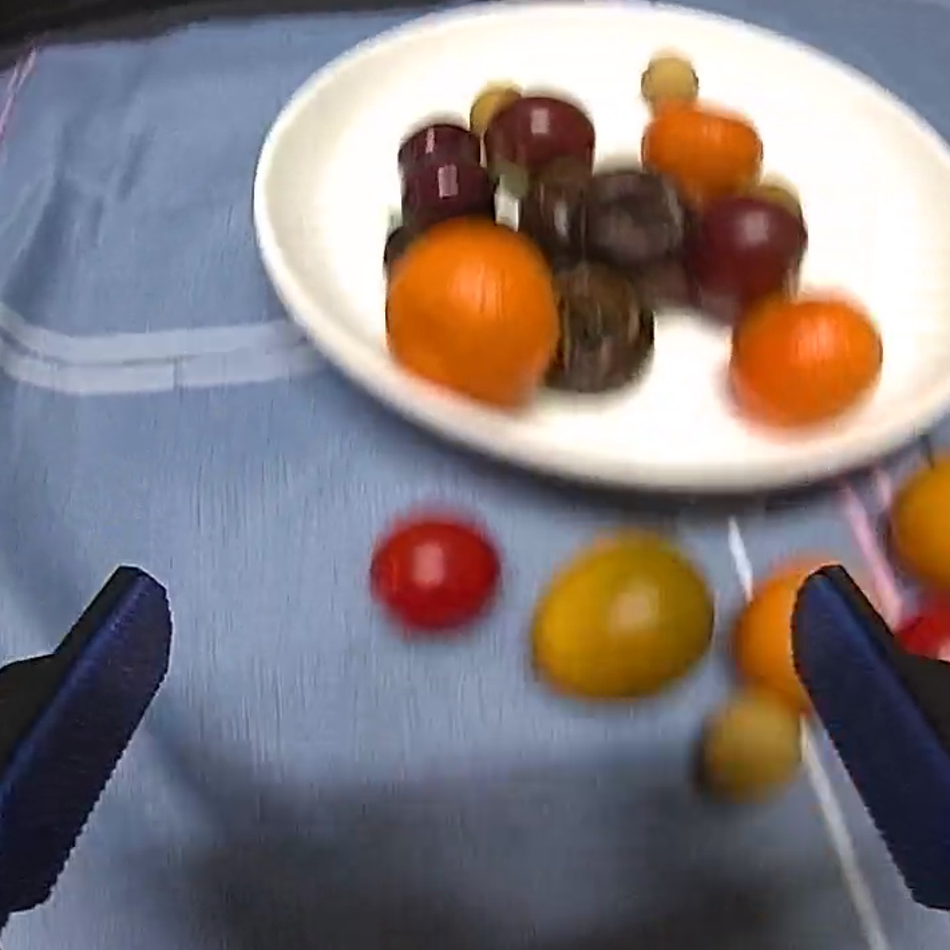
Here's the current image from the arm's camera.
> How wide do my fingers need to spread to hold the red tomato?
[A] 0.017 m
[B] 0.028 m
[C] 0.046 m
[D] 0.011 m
[B] 0.028 m
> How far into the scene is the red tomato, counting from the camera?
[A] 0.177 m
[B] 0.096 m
[A] 0.177 m
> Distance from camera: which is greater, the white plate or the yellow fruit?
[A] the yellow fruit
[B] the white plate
[B] the white plate
